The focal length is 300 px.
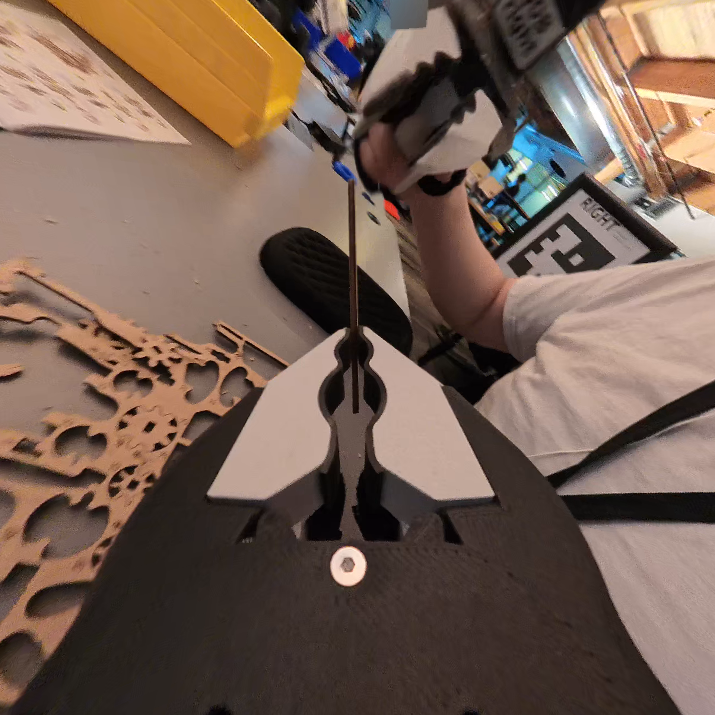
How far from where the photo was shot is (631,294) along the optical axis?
28.9cm

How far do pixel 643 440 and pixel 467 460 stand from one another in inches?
7.71

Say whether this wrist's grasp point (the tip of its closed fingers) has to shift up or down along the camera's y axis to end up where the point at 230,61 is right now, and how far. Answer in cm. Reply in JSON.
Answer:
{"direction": "up", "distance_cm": 28.6}

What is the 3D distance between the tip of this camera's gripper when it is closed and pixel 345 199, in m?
0.476

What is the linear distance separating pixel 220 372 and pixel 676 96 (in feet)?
21.281

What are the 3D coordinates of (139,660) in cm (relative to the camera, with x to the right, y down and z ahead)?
(-3.0, 4.1, 4.1)

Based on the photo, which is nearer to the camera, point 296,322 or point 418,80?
point 418,80

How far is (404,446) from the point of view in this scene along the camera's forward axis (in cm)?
7.6

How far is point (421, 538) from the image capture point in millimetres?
57

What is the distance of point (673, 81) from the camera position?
3.947 m

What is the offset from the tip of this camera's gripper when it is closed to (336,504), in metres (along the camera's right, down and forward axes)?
(-0.012, 0.104, 0.031)

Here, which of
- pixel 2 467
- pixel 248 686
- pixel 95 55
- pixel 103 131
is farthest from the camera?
pixel 95 55

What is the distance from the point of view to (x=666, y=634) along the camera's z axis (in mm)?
140

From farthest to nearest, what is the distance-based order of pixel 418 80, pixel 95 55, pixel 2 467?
pixel 95 55, pixel 418 80, pixel 2 467

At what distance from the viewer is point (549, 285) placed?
36.1 centimetres

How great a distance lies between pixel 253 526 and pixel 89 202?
24.0cm

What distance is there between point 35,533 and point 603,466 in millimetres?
287

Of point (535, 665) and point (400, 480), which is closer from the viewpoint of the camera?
point (535, 665)

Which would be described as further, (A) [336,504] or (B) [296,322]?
(B) [296,322]

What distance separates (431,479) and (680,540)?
0.599 feet

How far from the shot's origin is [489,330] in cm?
41.6

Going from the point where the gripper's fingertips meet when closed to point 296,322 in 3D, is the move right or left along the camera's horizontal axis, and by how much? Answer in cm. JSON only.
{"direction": "left", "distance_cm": 5.2}

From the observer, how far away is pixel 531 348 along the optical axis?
0.375 meters

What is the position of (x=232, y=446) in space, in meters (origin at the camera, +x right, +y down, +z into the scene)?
(-0.032, 0.023, 0.076)

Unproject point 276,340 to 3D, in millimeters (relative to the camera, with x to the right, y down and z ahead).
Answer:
(-62, -13, 231)

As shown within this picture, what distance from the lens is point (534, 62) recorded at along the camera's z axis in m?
0.201

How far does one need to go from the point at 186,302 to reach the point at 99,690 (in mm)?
194
